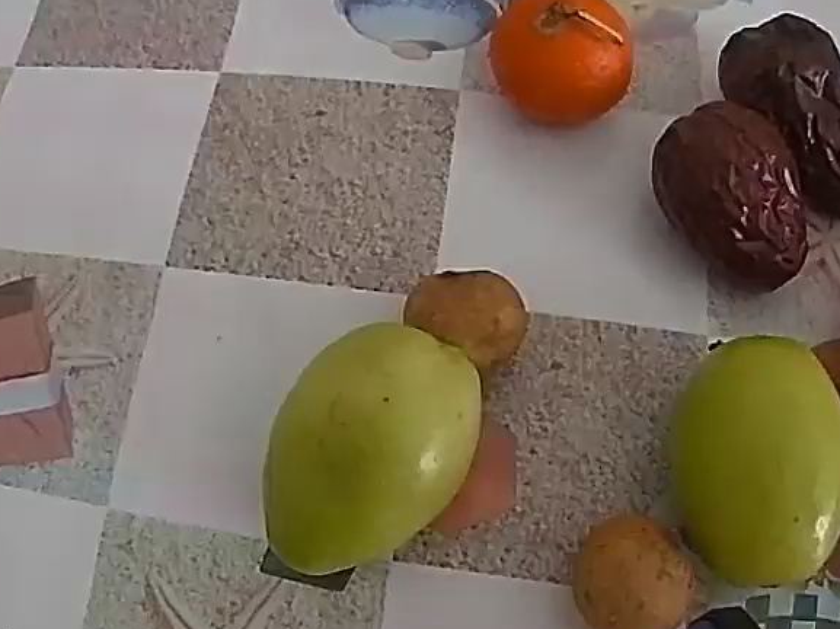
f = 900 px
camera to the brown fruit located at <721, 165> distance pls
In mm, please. 181 mm, roughly.
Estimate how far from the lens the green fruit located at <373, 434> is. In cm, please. Close to 16.3 cm.
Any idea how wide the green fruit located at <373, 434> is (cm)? I'd estimate 3.7 cm.
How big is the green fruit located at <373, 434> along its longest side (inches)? Estimated 2.1 in.
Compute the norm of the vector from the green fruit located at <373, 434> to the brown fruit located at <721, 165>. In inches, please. That's roughly 3.9 in.
